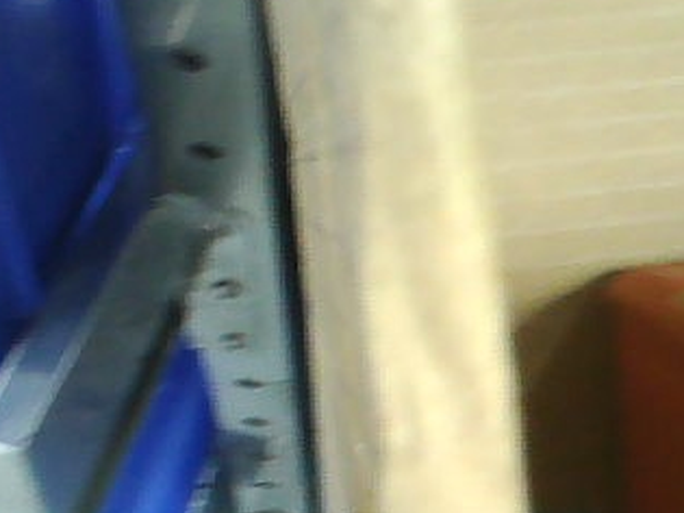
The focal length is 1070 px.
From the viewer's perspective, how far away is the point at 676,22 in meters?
0.248

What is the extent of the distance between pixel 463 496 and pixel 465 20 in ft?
0.663

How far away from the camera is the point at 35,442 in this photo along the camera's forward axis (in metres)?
0.404

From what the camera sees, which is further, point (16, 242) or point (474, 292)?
point (16, 242)

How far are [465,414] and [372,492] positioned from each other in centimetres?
1.0

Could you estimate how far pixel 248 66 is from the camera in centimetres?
39.3

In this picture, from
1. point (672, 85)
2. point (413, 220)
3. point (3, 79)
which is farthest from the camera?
point (3, 79)

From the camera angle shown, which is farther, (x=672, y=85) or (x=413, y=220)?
(x=672, y=85)

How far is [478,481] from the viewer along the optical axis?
0.232 ft

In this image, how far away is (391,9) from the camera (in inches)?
2.61

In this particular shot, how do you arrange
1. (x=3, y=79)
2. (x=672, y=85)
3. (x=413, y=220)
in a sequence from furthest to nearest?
(x=3, y=79) → (x=672, y=85) → (x=413, y=220)

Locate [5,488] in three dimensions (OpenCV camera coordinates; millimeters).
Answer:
(-127, 88, 412)

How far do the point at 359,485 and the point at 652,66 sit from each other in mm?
192

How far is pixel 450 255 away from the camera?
7.0cm

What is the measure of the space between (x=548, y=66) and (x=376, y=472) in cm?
19.5

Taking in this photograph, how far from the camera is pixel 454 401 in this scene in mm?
71

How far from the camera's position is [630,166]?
0.834 feet

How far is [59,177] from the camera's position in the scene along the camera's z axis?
0.470 meters

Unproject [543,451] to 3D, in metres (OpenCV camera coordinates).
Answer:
(0.053, 0.051, 0.276)

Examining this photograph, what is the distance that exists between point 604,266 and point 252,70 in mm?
179

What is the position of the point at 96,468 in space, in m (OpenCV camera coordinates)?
(-0.100, 0.087, 0.444)

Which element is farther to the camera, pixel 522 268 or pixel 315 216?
pixel 522 268

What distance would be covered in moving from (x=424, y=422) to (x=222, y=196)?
0.416 meters
